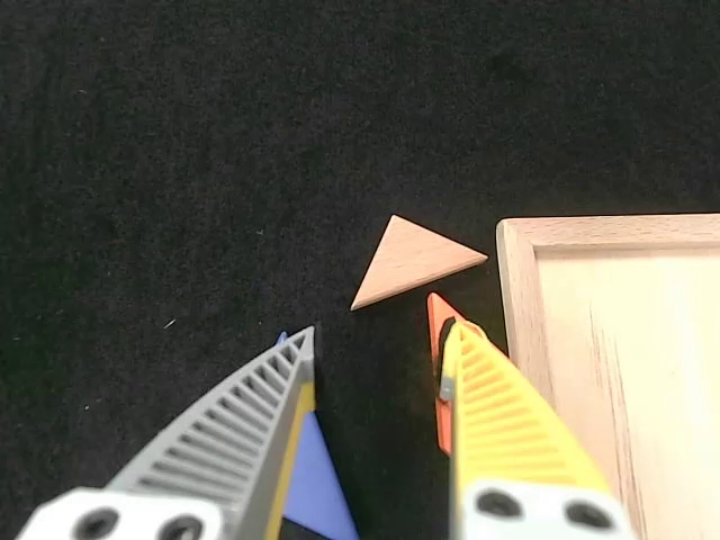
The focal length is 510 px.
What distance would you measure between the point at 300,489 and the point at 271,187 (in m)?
0.098

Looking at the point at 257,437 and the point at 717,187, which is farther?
the point at 717,187

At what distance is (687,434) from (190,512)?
0.532 feet

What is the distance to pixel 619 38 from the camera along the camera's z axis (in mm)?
201

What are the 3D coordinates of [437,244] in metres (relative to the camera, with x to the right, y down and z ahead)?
(0.029, -0.006, 0.169)

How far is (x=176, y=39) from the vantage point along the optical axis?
0.636 feet

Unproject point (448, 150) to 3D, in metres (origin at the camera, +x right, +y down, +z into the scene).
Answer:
(0.037, -0.041, 0.186)

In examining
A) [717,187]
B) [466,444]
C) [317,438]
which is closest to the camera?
[466,444]

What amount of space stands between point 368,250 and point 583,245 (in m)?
0.074

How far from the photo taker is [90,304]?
6.60 inches

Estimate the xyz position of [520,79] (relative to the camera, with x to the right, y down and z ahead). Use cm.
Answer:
(6.5, -7.0, 19.5)

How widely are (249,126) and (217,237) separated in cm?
4.3

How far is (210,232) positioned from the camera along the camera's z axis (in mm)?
175

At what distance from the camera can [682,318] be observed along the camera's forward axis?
0.570ft

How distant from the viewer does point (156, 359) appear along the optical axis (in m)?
0.164

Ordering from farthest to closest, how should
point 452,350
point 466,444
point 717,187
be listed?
point 717,187, point 452,350, point 466,444

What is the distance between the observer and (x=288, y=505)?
147 mm

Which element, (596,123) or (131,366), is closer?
(131,366)

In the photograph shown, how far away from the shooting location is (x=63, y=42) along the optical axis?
0.192m

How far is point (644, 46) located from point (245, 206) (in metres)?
0.166

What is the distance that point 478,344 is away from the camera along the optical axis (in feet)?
0.388

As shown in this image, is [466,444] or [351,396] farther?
[351,396]
